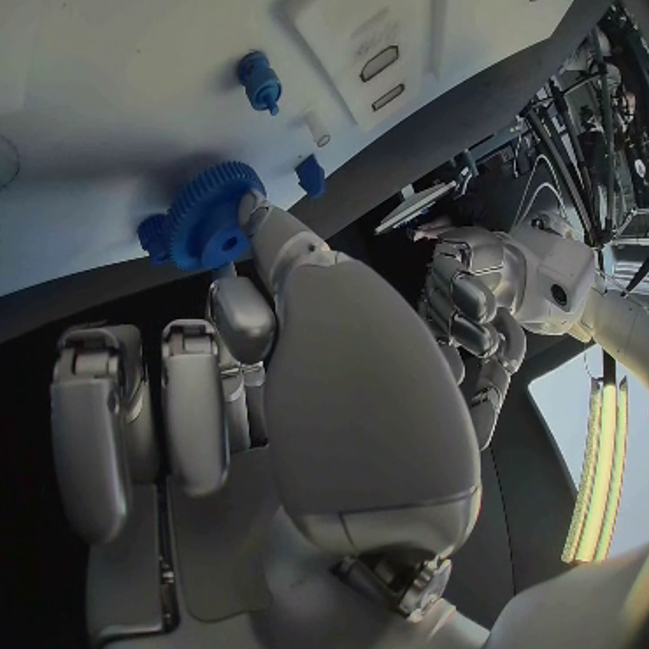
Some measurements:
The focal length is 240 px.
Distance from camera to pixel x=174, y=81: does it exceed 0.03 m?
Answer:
yes
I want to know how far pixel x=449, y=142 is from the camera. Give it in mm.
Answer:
339 mm
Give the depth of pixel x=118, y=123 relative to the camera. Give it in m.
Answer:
0.049 m
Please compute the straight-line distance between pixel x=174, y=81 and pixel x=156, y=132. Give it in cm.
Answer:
2.2 cm
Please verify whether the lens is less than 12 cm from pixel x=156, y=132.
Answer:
yes
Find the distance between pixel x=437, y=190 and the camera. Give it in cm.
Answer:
129.1 cm
